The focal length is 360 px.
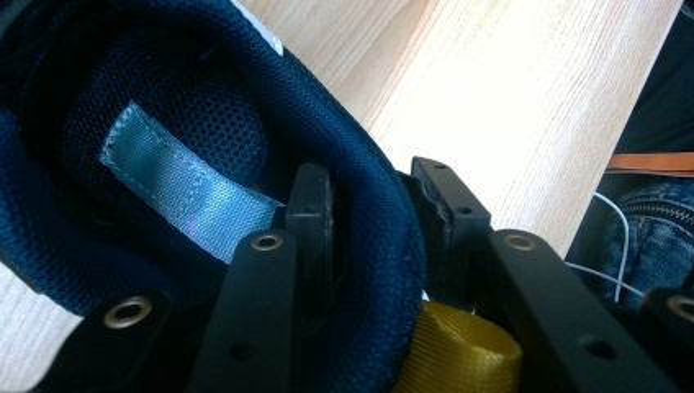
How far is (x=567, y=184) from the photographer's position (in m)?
0.172

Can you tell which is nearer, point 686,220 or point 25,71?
point 25,71

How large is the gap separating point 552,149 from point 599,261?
0.106 m

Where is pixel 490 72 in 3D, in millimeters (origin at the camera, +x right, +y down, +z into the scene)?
(70, -61, 173)

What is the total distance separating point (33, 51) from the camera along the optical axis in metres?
0.121

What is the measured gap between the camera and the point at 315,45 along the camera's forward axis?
0.164 m

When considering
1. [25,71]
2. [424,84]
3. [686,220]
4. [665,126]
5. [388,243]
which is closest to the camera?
[388,243]

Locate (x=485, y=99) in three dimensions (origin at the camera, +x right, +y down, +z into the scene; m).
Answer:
(0.067, -0.047, 0.172)

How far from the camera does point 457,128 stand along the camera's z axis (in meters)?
0.168

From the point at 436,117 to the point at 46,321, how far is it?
0.184 meters

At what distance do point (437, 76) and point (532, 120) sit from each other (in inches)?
2.04

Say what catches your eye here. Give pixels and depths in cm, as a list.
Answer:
- padded navy heel collar (385, 221): 8.7 cm

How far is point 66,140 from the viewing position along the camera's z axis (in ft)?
0.426

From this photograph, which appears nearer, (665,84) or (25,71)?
(25,71)

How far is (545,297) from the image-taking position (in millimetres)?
61

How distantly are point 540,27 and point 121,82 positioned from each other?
193 millimetres

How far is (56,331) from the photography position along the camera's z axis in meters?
0.139

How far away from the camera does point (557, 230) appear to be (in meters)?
0.169
